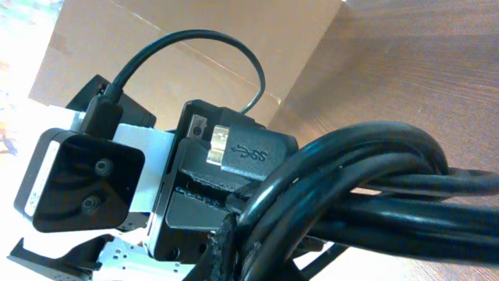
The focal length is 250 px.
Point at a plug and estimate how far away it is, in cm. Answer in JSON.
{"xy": [250, 151], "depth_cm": 11.0}
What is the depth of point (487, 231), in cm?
6.8
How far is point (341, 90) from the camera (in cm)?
67.1
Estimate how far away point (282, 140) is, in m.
0.11
